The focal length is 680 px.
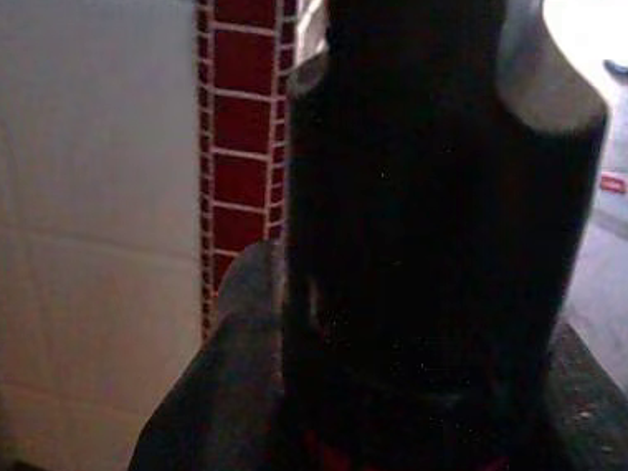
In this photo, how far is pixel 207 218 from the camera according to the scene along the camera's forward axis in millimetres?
568

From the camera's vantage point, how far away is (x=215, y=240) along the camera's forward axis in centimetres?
57.5

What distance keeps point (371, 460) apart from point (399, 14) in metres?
0.038

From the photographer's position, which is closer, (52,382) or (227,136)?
(227,136)

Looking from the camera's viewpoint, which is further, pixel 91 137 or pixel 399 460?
pixel 91 137

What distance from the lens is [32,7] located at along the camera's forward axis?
19.92 inches

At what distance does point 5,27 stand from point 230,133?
190mm

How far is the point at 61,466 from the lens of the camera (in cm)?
87.4

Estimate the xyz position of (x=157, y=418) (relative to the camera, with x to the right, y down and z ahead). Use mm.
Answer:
(-15, 18, 65)

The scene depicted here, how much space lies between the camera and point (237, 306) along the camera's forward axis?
7.5 cm

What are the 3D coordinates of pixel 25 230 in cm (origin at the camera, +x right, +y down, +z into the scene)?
(-26.9, -0.5, 63.8)

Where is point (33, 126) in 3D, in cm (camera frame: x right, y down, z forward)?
(-23.2, -9.1, 56.7)

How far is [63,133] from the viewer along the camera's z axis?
56.4 cm

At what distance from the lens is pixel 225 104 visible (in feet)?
1.637

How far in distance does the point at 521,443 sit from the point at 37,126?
0.573m

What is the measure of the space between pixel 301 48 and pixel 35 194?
295 millimetres

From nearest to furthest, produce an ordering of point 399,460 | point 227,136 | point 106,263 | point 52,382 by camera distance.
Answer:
1. point 399,460
2. point 227,136
3. point 106,263
4. point 52,382

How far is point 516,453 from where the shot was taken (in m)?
0.062

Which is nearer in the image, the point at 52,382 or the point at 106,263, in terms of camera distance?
the point at 106,263

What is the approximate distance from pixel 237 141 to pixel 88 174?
15.2 centimetres

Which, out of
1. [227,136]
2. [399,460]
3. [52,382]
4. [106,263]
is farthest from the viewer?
[52,382]

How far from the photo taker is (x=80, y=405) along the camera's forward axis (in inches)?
30.90

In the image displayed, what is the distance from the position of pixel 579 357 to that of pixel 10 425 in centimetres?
90.3
